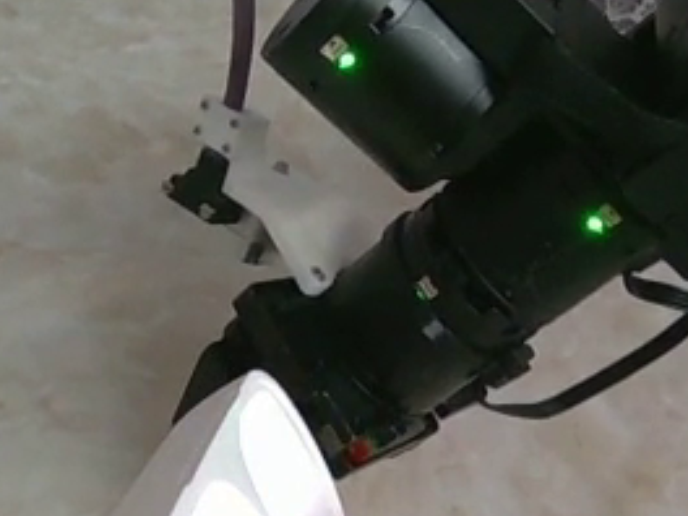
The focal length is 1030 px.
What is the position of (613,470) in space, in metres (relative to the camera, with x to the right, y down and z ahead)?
(0.146, 0.114, 0.535)

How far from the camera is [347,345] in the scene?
34.0 cm

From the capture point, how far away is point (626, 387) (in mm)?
592

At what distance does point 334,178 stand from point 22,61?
0.615ft

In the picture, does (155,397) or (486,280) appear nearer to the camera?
(486,280)

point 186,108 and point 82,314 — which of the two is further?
point 186,108

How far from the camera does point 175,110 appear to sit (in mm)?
628

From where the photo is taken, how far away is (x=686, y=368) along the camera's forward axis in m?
0.63

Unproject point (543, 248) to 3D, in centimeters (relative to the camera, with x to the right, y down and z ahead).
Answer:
(5.9, -0.2, 30.3)

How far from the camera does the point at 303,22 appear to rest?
0.28 metres

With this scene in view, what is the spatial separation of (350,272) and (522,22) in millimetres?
109

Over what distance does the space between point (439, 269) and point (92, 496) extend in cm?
18.6

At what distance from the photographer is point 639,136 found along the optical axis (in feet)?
0.88

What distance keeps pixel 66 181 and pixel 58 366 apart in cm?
12.6

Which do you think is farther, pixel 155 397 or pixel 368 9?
pixel 155 397

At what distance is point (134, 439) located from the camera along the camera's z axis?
442mm

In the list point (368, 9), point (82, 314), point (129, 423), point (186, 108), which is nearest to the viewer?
point (368, 9)

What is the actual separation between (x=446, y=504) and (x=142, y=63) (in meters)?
0.34

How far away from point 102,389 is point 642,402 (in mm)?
311

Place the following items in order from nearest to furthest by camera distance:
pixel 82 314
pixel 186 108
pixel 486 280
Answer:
pixel 486 280
pixel 82 314
pixel 186 108

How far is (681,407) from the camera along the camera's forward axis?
59.6 centimetres

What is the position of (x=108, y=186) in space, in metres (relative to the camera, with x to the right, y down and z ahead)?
(-0.122, -0.036, 0.557)

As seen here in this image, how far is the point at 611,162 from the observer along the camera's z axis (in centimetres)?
28.1
